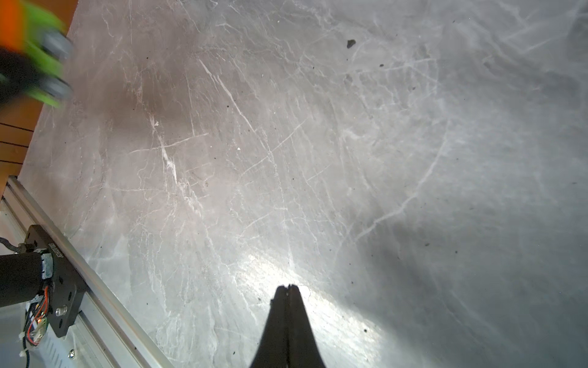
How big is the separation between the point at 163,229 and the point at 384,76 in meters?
0.253

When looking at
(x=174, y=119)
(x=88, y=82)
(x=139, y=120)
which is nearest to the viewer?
(x=174, y=119)

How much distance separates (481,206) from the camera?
0.391 ft

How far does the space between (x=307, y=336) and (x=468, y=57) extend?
17.6 centimetres

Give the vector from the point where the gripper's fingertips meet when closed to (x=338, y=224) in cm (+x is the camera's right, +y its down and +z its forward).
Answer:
(3.8, -1.9, 5.6)

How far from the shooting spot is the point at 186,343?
19.1cm

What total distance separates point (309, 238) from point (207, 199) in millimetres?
111

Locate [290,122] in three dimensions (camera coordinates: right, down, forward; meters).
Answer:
(0.003, -0.045, 0.180)

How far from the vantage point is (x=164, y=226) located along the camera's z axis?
22.6 cm

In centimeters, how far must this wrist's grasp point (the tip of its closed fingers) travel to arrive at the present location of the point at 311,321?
7.4

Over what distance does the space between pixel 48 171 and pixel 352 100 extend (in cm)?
53.3

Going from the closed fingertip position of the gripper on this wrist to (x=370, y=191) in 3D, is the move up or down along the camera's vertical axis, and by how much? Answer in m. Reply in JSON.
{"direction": "up", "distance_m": 0.042}

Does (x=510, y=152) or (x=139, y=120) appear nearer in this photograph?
(x=510, y=152)

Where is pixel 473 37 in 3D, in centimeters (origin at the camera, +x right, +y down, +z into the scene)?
(12.0, -8.5, 13.3)

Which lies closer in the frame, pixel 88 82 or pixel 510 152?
pixel 510 152

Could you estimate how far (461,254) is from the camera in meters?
0.120

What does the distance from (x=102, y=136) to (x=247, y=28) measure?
271 mm

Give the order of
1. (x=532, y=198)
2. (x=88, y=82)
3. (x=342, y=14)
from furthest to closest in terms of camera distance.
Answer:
(x=88, y=82), (x=342, y=14), (x=532, y=198)

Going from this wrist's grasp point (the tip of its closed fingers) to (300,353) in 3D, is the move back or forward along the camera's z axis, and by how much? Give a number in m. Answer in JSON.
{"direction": "back", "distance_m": 0.035}

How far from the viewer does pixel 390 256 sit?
13.4cm

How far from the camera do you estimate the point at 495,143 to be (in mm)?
121

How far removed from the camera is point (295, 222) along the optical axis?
164 mm

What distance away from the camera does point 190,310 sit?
0.195 meters

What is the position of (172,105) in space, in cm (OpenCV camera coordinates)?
(-14.0, -8.3, 25.1)

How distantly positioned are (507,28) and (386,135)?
89 mm

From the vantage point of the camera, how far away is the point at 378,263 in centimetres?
13.6
